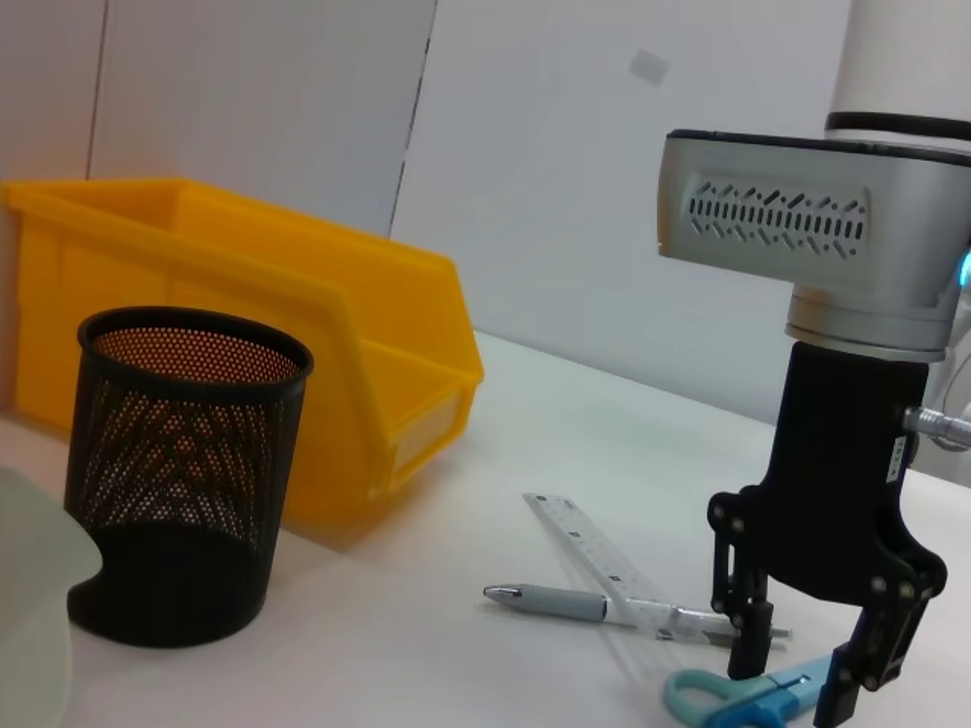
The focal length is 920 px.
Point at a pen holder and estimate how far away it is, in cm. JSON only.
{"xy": [190, 395], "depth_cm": 30.4}
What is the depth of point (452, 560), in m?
0.447
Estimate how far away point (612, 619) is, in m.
0.421
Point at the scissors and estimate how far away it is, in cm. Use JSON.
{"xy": [766, 701], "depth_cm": 38.0}
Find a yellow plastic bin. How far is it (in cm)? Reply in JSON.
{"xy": [375, 304], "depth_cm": 53.5}
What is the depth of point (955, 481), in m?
1.780
